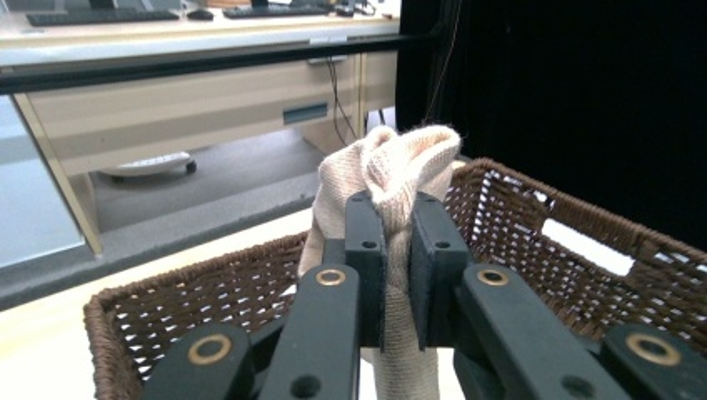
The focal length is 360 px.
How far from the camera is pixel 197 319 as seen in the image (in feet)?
0.892

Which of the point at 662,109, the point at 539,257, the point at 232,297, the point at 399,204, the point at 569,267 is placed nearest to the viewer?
the point at 399,204

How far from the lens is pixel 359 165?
0.403 feet

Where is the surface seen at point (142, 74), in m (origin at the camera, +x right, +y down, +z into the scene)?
(-0.541, -0.322, 0.919)

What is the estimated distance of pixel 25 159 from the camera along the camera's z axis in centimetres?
108.9

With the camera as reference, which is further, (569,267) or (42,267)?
(42,267)

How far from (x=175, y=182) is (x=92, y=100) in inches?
27.40

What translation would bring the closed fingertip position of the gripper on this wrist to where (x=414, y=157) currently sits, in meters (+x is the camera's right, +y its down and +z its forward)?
(0.011, -0.022, 0.010)

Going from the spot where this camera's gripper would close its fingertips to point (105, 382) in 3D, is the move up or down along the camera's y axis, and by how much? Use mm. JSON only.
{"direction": "down", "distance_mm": 83}

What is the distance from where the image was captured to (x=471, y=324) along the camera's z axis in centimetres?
7.0

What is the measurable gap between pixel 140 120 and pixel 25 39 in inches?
13.69

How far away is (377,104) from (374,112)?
62 mm

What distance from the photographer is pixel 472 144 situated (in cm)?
163.9

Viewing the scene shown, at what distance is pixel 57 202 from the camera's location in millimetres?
1192

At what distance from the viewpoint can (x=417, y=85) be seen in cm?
157.8

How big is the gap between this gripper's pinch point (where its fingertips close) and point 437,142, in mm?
41

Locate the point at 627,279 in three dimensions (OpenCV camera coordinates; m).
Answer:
(0.237, 0.068, 0.310)

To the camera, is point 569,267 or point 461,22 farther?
point 461,22

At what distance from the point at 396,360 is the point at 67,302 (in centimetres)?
44.5

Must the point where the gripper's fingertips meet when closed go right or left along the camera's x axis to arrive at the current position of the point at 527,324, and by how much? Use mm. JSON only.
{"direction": "right", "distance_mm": 19}

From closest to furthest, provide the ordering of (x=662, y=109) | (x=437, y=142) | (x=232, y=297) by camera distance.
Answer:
(x=437, y=142) → (x=232, y=297) → (x=662, y=109)

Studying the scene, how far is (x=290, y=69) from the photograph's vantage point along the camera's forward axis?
1445 millimetres

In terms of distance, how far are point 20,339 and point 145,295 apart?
0.221 metres

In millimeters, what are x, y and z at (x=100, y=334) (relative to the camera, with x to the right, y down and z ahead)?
(-142, 75, 202)

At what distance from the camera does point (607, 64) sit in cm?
111.2

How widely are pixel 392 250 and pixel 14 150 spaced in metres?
1.411

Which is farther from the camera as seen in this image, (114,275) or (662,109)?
(662,109)
